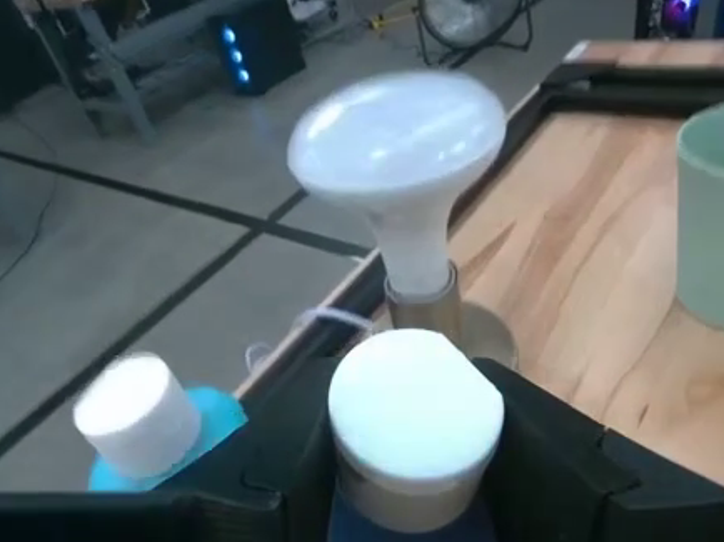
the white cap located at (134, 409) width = 1 in
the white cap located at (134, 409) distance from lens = 5 in
